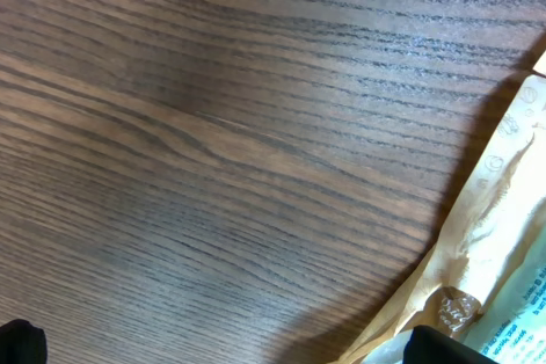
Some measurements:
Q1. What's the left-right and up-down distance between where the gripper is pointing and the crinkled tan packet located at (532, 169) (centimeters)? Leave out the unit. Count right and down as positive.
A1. [11.5, -2.5]

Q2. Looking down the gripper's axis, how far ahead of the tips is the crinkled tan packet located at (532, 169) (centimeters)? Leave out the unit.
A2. 5.9

